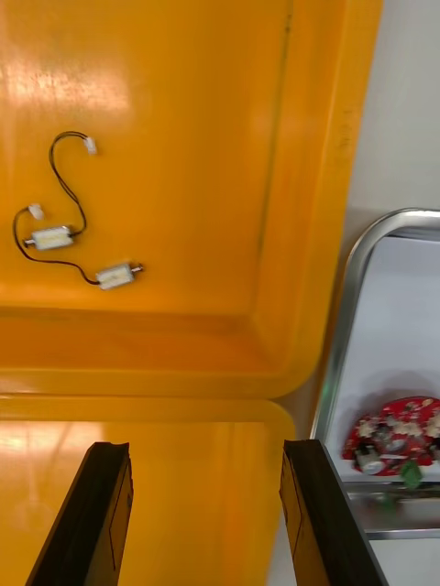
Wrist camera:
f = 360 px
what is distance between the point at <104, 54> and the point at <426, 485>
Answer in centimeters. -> approx. 40 centimeters
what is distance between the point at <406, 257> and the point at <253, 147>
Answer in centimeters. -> approx. 13 centimeters
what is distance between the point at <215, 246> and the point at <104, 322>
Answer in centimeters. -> approx. 9 centimeters
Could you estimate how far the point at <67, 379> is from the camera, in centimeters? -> approx. 18 centimeters
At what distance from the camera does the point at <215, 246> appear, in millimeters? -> approx. 230 millimeters
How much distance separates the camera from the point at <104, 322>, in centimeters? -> approx. 23 centimeters
